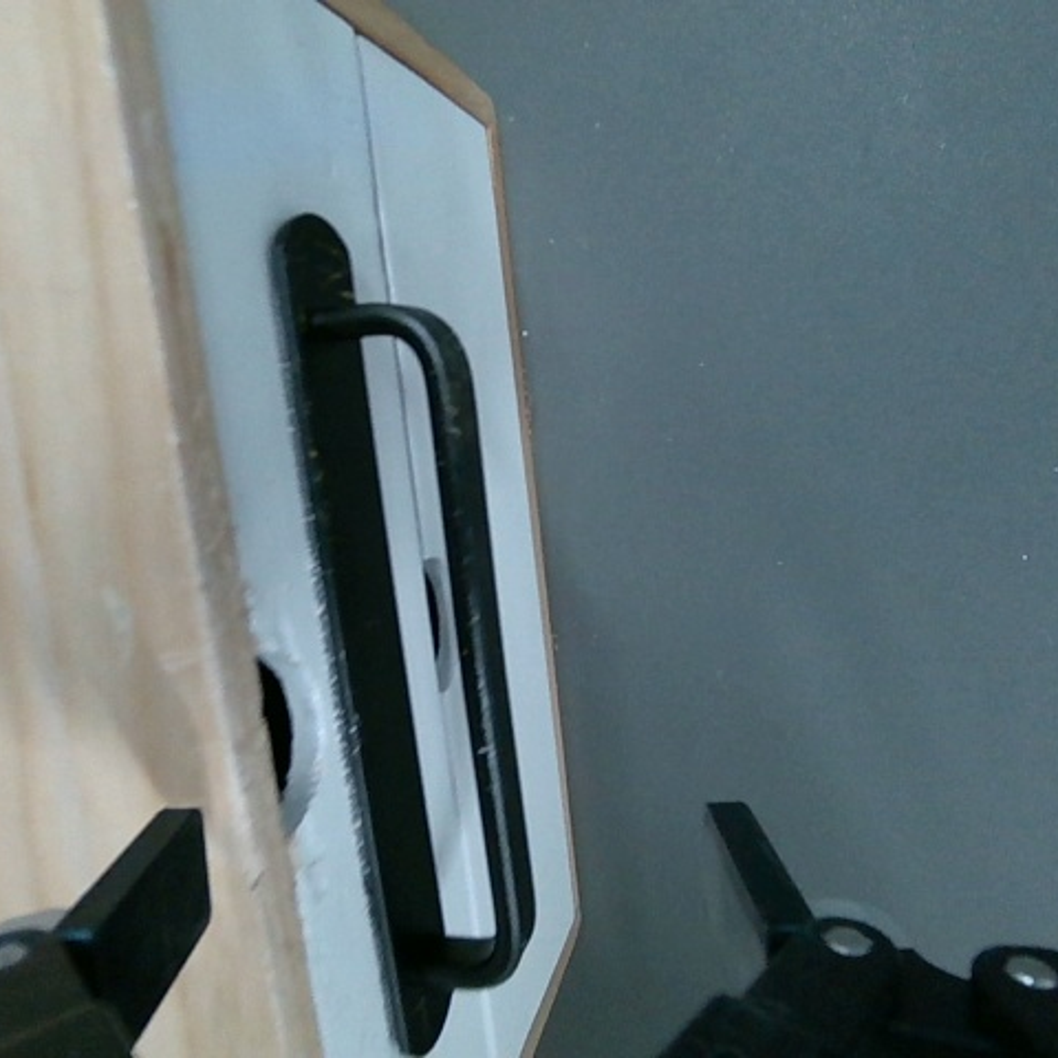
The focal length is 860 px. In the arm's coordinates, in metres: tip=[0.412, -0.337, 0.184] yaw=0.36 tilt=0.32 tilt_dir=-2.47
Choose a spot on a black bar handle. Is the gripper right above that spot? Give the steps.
Black bar handle: pixel (461, 574)
Where the gripper would land: (515, 776)
Gap right in the picture ~ -0.010 m
Gap up in the picture ~ 0.050 m
Picture right, in the arm's axes = (cos(yaw), sin(yaw)) = (cos(0.36), sin(0.36)) = (0.936, 0.352)
Picture up, in the arm's axes = (-sin(yaw), cos(yaw)) = (-0.352, 0.936)
Move = gap right * picture right + gap up * picture up = -0.010 * (0.936, 0.352) + 0.050 * (-0.352, 0.936) = (-0.027, 0.043) m
New position = tip + move = (0.412, -0.337) + (-0.027, 0.043) = (0.385, -0.294) m
Distance to move = sqrt((-0.027)**2 + 0.043**2) = 0.051 m
Lined up (within 0.02 m)? 0.051 >= 0.02, so no
